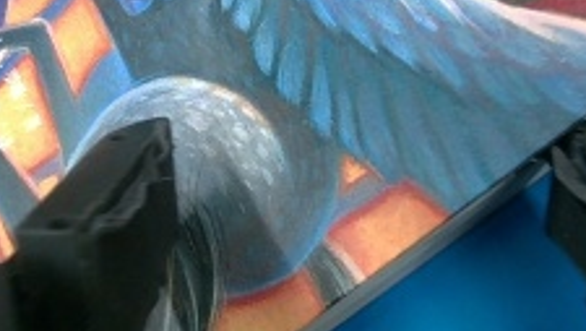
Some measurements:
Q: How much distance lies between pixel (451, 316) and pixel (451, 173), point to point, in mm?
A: around 34 mm
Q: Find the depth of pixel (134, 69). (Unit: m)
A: around 0.116 m
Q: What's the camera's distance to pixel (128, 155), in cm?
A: around 8.3 cm
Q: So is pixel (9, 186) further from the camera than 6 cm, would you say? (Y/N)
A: Y
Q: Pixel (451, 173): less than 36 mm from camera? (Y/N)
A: N
